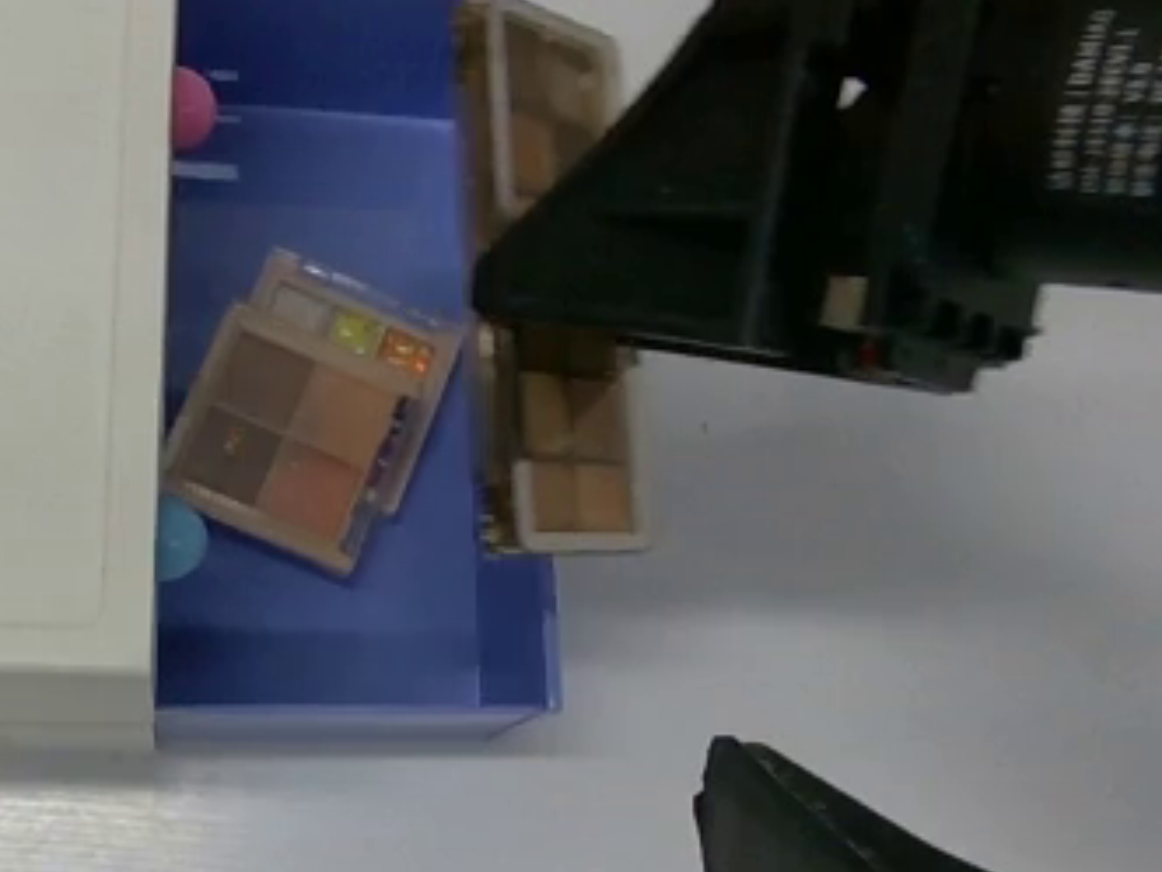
> Would the brown four-pan palette seen at (x=302, y=421) be narrow enough for fingers opened to 4 centimeters?
no
> Give the horizontal direction the brown four-pan palette seen at (x=302, y=421) has to move in to be centred in the image.
right
